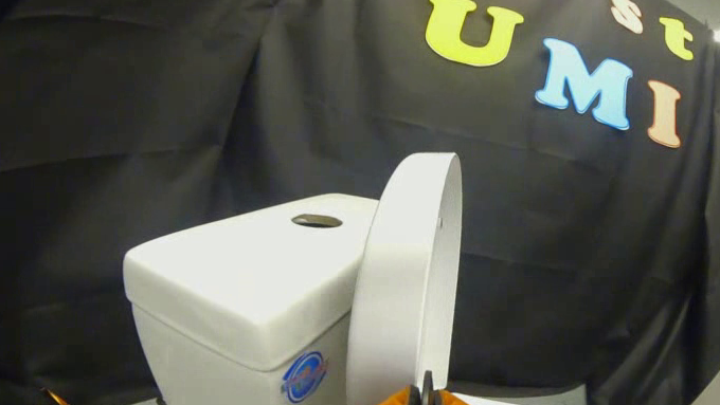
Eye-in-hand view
The camera sees the spot at pixel [535, 99] at a depth of 95.4 centimeters.
The range from the camera to the spot at pixel [705, 214] is 73.3 centimeters.
The z-distance from the camera to the spot at pixel [305, 114] is 103.4 centimeters.
From the lens, the spot at pixel [601, 309] is about 90.8 centimeters away.
